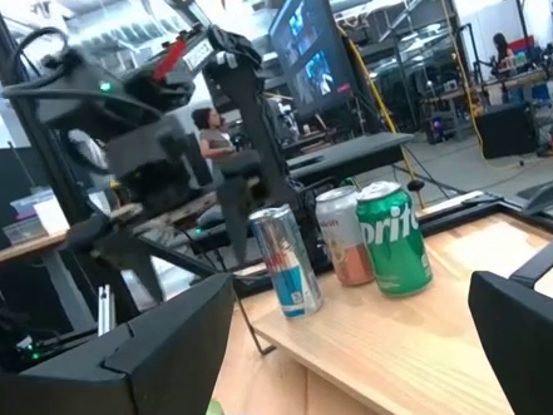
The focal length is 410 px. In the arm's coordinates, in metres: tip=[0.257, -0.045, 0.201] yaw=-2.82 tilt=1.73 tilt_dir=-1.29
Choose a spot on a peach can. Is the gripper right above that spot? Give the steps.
Peach can: at (344, 240)
Spot straight below the gripper: below the image
Gap right in the image ≈ -0.007 m
Gap up in the image ≈ 0.401 m
Image right, in the arm's axes = (cos(yaw), sin(yaw)) = (cos(-2.82), sin(-2.82)) = (-0.949, -0.316)
Image up, in the arm's axes = (-sin(yaw), cos(yaw)) = (0.316, -0.949)
Move = gap right · image right + gap up · image up = -0.007 · (-0.949, -0.316) + 0.401 · (0.316, -0.949) = (0.133, -0.378) m
Goal = tip + move = (0.257, -0.045) + (0.133, -0.378) = (0.390, -0.423) m
Distance to move = √(0.133² + (-0.378)²) = 0.401 m
Lined up (within 0.02 m)? 0.401 ≥ 0.02, so no
